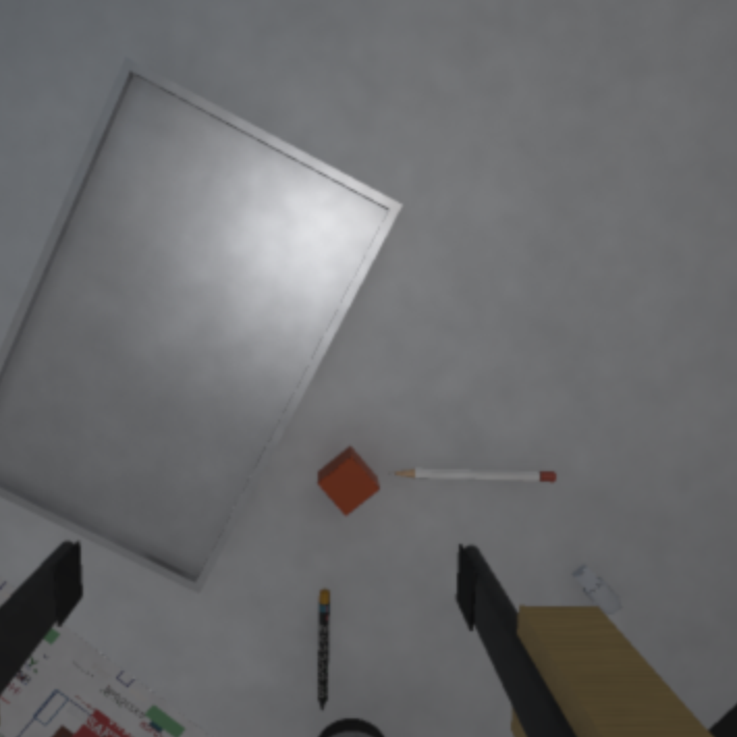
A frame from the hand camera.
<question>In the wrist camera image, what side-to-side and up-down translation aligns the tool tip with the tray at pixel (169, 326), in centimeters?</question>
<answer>left by 8.7 cm and up by 4.0 cm</answer>
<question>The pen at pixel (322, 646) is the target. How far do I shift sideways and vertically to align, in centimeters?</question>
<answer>right by 1.8 cm and down by 19.1 cm</answer>
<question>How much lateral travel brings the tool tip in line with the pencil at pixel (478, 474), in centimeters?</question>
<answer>right by 12.5 cm</answer>
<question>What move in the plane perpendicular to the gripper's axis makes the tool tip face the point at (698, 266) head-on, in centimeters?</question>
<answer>right by 26.4 cm and up by 8.0 cm</answer>
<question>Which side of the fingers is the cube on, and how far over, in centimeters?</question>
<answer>right by 3.4 cm</answer>
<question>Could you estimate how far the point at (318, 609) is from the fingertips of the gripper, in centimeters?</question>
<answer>34.3 cm</answer>
